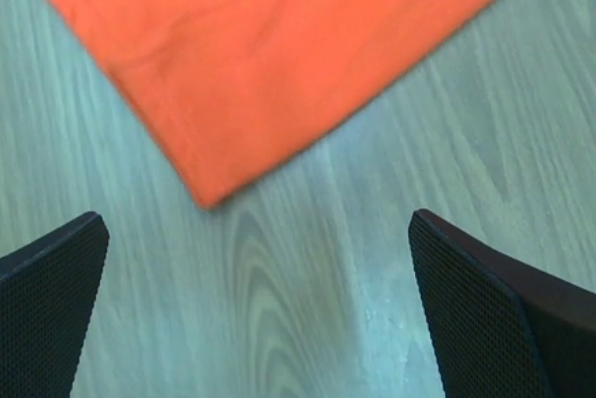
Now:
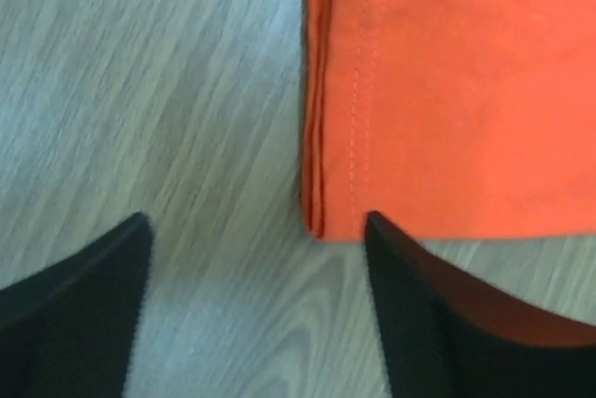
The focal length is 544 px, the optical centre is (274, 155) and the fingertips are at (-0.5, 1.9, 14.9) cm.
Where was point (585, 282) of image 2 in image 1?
[421, 114]
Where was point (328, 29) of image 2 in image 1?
[135, 101]
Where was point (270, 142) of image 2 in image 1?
[156, 176]
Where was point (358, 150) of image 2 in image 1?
[197, 146]
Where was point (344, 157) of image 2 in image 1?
[191, 155]
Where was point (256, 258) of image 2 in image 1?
[196, 247]
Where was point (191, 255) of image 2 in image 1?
[158, 271]
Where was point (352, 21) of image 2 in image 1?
[143, 86]
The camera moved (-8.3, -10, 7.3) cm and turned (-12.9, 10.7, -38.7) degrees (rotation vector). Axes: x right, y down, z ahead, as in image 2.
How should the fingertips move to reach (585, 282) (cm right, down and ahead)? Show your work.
Same point in image 1: (421, 114)
Lens distortion: small
Corrected for the turn = (421, 114) rotated by (12.9, -10.7, 38.7) degrees = (358, 68)
Shift in x = 358 - 585 = -227 px
Pixels from centre = 358 - 274 = 84 px
Depth = (focal length * move right - pixels from centre * move ahead) / shift = (544 * (-8.3) - 84 * 7.3) / (-227) = (-4515.2 - 613.2) / (-227) = -5128.4 / (-227) = 22.6 cm
Right of the camera ≈ 13.1 cm
Down from the camera ≈ 5.3 cm
Offset = (right, down, depth) - fingertips = (13.1, 5.3, 22.6) - (-0.5, 1.9, 14.9) = (13.6, 3.4, 7.7) cm
Between the fingers? no
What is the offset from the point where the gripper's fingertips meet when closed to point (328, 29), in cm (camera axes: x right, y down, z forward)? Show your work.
Same point in image 1: (135, 101)
Lens distortion: small
Corrected for the turn = (135, 101) rotated by (12.9, -10.7, 38.7) degrees = (132, -149)
Shift in x = 132 - 328 = -196 px
Pixels from centre = 132 - 274 = -142 px
Depth = (focal length * move right - pixels from centre * move ahead) / shift = (544 * (-8.3) - (-142) * 7.3) / (-196) = (-4515.2 - (-1036.6)) / (-196) = -3478.6 / (-196) = 17.7 cm
Right of the camera = (x - centre x) * depth / focal length = (328 - 274) * 17.7 / 544 = 1.8 cm
Down from the camera = (y - centre y) * depth / focal length = (29 - 155) * 17.7 / 544 = -4.1 cm
Offset = (right, down, depth) - fingertips = (1.8, -4.1, 17.7) - (-0.5, 1.9, 14.9) = (2.3, -6.0, 2.8) cm
Between the fingers? no
